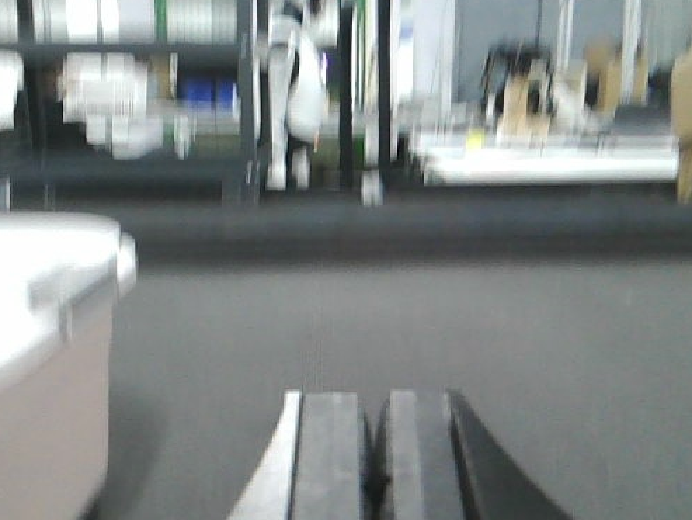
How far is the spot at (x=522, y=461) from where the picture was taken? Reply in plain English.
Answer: Looking through the camera, the spot at (x=522, y=461) is about 453 millimetres away.
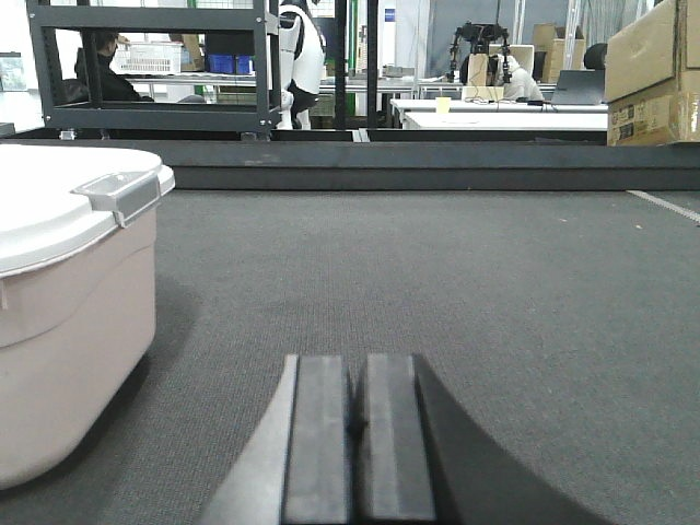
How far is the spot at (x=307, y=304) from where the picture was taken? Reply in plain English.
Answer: Looking through the camera, the spot at (x=307, y=304) is about 516 millimetres away.
